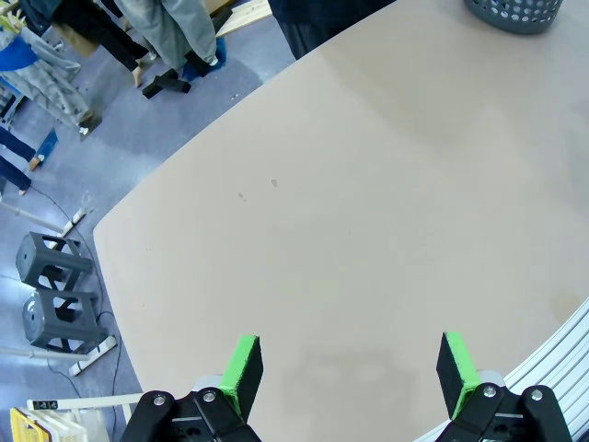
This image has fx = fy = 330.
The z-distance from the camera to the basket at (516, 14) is 38.2 centimeters.
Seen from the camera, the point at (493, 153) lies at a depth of 39.0 centimeters.
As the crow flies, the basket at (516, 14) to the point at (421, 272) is 46.4 centimeters.
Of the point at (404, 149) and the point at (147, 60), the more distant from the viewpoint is the point at (147, 60).
